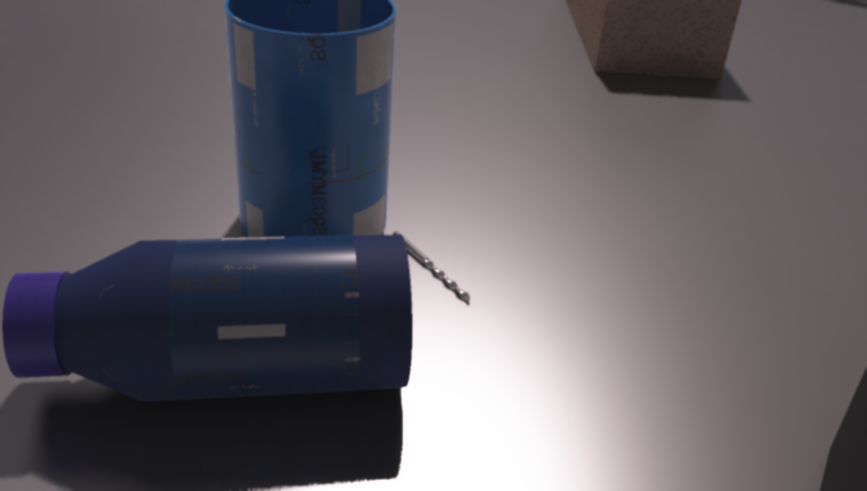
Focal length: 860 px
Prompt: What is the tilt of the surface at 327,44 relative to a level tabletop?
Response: Around 90 degrees

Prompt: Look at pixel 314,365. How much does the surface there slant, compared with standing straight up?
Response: Around 1 degree

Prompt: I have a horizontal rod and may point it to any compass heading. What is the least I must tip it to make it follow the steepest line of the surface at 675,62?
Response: Around 90 degrees

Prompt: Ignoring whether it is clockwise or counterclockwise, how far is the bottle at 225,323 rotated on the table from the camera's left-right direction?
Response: Around 8 degrees

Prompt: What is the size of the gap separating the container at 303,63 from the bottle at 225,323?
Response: Around 4.0 centimeters

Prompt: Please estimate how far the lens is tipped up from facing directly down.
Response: Around 57 degrees

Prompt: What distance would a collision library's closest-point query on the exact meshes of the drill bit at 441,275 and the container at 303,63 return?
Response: Around 0.5 centimeters

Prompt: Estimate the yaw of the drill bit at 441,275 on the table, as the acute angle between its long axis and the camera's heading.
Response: Around 37 degrees

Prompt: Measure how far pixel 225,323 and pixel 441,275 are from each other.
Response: Around 10.5 centimeters

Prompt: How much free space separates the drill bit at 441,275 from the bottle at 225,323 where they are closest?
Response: Around 3.2 centimeters

